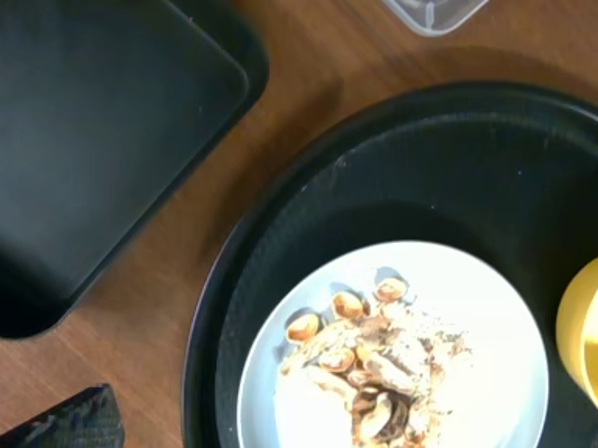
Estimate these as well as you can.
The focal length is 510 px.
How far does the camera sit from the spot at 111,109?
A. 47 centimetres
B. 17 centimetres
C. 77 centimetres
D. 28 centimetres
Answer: D
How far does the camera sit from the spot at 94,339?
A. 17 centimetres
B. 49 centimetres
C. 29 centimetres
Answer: C
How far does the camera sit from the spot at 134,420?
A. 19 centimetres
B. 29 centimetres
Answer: B
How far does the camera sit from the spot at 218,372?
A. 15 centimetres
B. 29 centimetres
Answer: B
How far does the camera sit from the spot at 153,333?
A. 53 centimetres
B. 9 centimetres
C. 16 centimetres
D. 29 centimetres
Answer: D
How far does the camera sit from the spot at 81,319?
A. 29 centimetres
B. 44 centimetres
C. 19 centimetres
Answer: A
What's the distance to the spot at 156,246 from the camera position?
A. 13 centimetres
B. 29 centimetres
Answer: B
